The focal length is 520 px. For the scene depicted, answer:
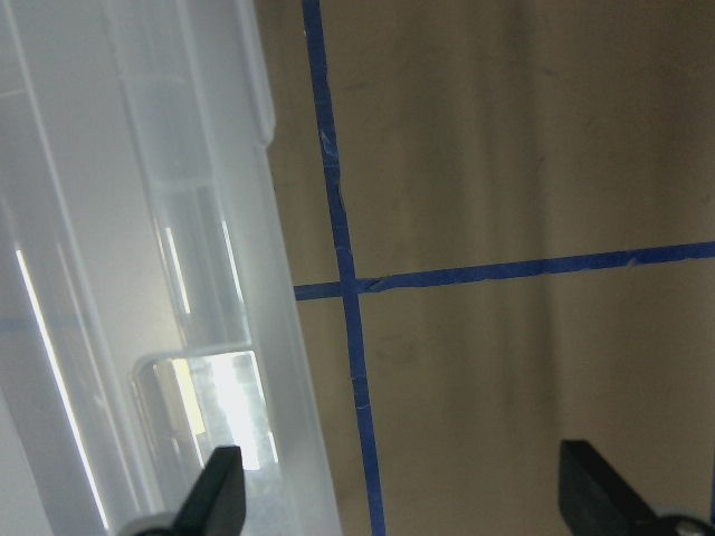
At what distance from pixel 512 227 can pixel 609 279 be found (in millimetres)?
70

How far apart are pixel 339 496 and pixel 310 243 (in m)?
0.183

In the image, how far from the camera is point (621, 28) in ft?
0.946

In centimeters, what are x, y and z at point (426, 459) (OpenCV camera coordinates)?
(4.6, 13.2, 35.9)

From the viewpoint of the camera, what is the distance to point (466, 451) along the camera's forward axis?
0.357m

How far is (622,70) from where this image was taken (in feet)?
0.964

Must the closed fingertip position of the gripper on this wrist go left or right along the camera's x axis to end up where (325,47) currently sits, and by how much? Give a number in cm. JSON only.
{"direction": "left", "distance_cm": 3.1}

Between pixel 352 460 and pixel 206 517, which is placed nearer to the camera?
pixel 206 517

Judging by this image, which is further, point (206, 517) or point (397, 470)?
point (397, 470)

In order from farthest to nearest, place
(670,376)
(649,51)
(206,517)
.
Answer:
(670,376) > (649,51) > (206,517)

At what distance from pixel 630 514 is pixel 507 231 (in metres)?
0.224

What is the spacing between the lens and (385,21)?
0.292m

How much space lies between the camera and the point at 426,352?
340 millimetres

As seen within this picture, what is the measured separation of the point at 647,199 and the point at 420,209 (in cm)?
13.5

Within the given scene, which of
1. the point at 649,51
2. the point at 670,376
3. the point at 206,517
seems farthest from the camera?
the point at 670,376

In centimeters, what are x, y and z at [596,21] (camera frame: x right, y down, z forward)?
(13.1, -13.7, 28.8)

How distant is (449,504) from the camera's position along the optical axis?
0.368m

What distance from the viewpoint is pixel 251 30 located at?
293 mm

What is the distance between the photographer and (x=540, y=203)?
314mm

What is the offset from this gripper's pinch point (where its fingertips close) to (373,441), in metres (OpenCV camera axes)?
(-0.002, 0.062, 0.197)

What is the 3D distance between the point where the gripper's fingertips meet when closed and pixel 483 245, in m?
0.188

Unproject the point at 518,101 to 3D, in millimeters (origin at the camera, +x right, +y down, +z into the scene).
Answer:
(92, -96, 300)

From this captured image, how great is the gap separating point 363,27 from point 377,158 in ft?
0.238

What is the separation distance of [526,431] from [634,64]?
0.237m

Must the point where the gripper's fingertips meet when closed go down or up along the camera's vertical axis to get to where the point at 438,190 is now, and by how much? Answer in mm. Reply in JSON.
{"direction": "up", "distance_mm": 105}

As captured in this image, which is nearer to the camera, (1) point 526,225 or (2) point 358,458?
(1) point 526,225

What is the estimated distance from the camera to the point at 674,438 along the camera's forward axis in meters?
0.348
